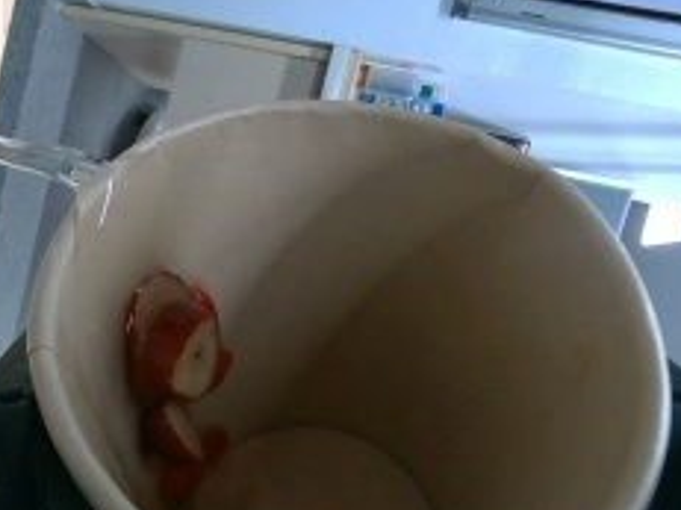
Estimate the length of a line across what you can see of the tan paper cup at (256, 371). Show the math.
Real size ≈ 7.0 cm
Endpoints: (33, 371), (664, 371)
Size in pixels = 664 - 33 = 631 px
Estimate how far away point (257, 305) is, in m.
0.133
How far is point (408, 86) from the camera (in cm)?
151.1
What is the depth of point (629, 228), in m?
1.917
